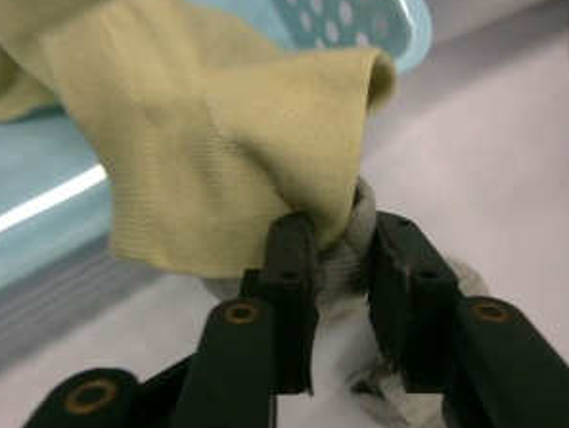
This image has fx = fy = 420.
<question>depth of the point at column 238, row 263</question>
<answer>11.1 cm.</answer>
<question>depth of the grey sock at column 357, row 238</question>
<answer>9.8 cm.</answer>
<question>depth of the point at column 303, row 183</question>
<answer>9.5 cm.</answer>
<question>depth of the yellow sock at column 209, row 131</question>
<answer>9.8 cm.</answer>
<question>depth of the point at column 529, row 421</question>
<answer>4.7 cm.</answer>
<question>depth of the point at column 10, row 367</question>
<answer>19.0 cm.</answer>
